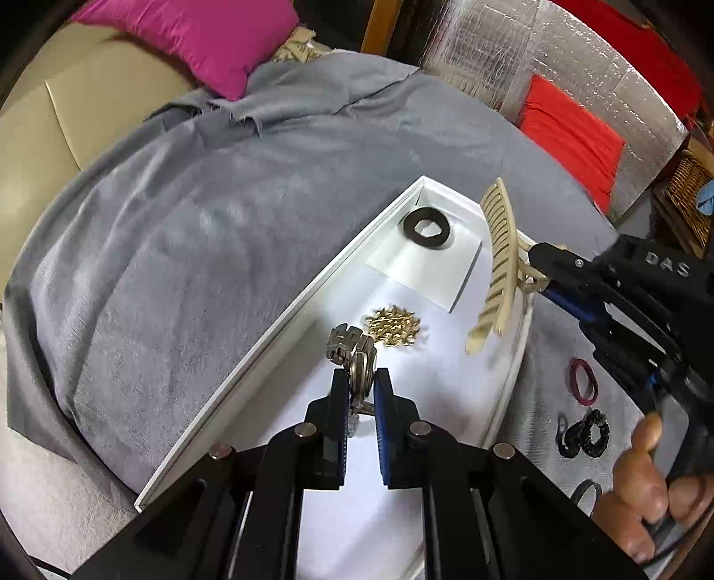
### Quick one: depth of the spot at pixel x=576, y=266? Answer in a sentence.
By my estimate, the spot at pixel x=576, y=266 is 0.107 meters from the camera.

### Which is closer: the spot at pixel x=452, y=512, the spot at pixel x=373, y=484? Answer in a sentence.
Comparing the spot at pixel x=452, y=512 with the spot at pixel x=373, y=484, the nearer to the camera is the spot at pixel x=452, y=512.

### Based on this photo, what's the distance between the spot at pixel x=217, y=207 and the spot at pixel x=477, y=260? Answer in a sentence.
The spot at pixel x=477, y=260 lies at a distance from the spot at pixel x=217, y=207 of about 0.253 meters.

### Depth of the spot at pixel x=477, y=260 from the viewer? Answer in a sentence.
The distance between the lens and the spot at pixel x=477, y=260 is 0.238 meters.

